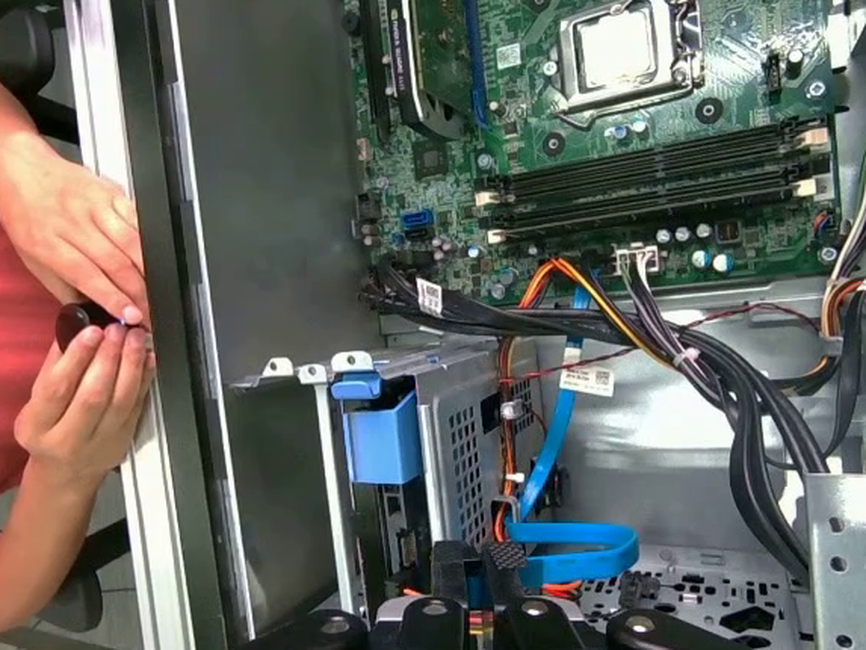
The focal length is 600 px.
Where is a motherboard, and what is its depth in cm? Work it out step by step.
Pixel: (609, 114)
Opposite edges: (358, 136), (831, 125)
Span in pixels = sqrt((831 - 358)^2 + (136 - 125)^2) = 473 px
Actual span ≈ 24.5 cm
Distance from the camera = focal length * actual span / span in pixels = 600 * 24.5 / 473 = 31.1 cm
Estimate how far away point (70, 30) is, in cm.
51.0
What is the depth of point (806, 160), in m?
0.258
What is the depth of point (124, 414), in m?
0.465
